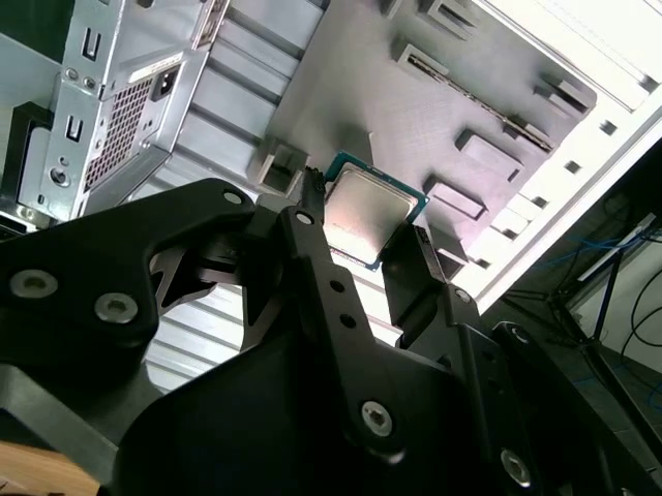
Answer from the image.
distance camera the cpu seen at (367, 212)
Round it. Roughly 15 centimeters from the viewpoint.
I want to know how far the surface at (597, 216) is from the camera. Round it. 130 centimeters.
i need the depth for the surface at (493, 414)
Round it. Approximately 8 centimeters.
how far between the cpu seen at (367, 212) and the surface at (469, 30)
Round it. That's roughly 21 centimeters.
